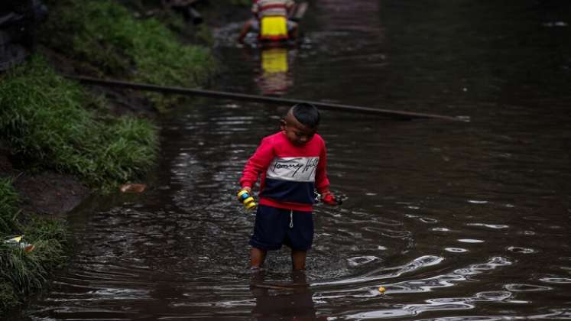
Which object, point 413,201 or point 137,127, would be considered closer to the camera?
point 413,201

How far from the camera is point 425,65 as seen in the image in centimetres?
3199

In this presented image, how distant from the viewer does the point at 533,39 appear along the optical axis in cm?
3708

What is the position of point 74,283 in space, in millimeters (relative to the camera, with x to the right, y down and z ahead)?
(-1566, 911, 12985)

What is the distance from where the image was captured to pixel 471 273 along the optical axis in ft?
42.6

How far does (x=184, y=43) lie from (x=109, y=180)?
1809 cm

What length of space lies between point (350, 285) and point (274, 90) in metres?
16.1

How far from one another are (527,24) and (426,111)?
17728 mm

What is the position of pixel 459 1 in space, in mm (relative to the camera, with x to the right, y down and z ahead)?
(5264, -4835, 53077)

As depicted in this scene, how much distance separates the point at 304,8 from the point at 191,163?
23.8 m

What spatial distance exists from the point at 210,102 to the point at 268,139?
14.9 m

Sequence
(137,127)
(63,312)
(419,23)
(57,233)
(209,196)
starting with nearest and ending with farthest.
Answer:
1. (63,312)
2. (57,233)
3. (209,196)
4. (137,127)
5. (419,23)

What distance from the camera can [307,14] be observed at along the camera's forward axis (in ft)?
169

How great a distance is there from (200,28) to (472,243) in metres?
26.7

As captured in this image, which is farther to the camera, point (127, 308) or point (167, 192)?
point (167, 192)

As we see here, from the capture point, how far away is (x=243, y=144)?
71.1 ft

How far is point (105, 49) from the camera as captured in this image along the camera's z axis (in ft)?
93.4

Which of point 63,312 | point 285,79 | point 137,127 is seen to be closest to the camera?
point 63,312

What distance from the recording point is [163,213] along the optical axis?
54.5ft

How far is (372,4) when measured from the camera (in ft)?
176

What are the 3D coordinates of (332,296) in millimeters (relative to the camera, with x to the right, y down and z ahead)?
(329, 956, 12333)

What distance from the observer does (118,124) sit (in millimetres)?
21162

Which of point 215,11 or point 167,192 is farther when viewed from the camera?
point 215,11
